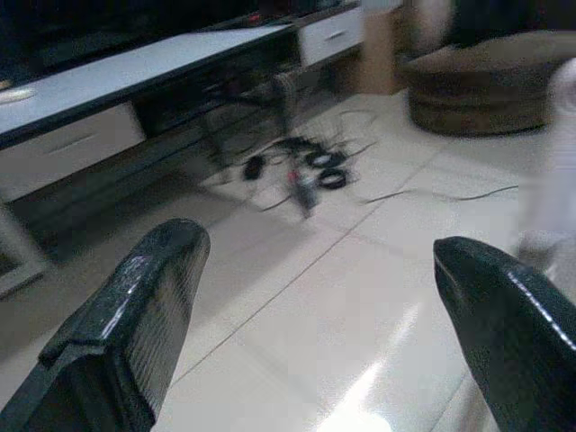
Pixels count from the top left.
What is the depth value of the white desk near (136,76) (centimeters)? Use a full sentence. Looking through the camera, the white desk near (136,76) is about 91.1 centimeters away.
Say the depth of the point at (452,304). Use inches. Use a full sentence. In camera coordinates, the point at (452,304) has a depth of 3.7 inches.
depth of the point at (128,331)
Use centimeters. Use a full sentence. The point at (128,331) sits 6.1 centimeters from the camera.
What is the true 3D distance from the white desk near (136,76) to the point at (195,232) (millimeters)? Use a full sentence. The distance of the white desk near (136,76) from the point at (195,232) is about 959 millimeters.
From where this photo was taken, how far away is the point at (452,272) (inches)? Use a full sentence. In this image, the depth of the point at (452,272) is roughly 3.6 inches.
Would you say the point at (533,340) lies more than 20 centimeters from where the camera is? nope
